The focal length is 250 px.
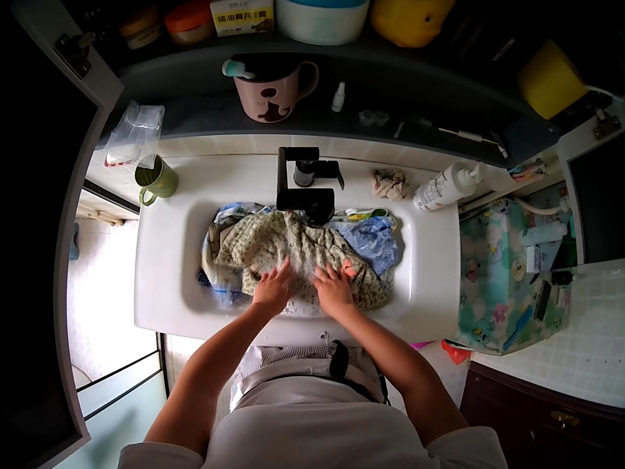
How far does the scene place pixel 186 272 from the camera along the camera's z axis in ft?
1.849

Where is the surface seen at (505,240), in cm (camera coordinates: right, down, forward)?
(67.3, 2.0, 66.4)

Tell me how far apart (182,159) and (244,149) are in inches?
6.70

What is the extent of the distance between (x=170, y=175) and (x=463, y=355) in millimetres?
1872

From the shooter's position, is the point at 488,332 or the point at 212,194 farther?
the point at 488,332

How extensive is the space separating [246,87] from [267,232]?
39.3 cm

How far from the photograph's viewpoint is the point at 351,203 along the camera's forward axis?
24.35 inches

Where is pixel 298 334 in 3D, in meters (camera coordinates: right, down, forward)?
(-0.032, 0.236, 0.546)

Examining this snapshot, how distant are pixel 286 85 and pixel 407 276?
540 mm

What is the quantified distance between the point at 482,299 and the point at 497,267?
0.451ft

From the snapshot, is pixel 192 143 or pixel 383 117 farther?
pixel 192 143

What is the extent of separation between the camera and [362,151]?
1.858 feet

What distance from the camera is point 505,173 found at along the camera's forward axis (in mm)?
475

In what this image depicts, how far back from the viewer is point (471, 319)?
2.594 ft

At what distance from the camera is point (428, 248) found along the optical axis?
2.002 ft

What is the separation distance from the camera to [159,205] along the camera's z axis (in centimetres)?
56.1

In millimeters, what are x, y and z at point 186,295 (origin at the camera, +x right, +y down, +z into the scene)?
(-315, 153, 550)

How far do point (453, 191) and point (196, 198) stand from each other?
0.611 m

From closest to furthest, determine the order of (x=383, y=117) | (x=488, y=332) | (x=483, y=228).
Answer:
(x=383, y=117) < (x=488, y=332) < (x=483, y=228)

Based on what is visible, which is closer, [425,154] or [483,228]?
[425,154]

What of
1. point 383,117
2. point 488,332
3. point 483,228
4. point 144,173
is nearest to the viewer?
point 383,117

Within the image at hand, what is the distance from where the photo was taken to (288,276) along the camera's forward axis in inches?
23.80

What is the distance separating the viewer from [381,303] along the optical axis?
2.024ft
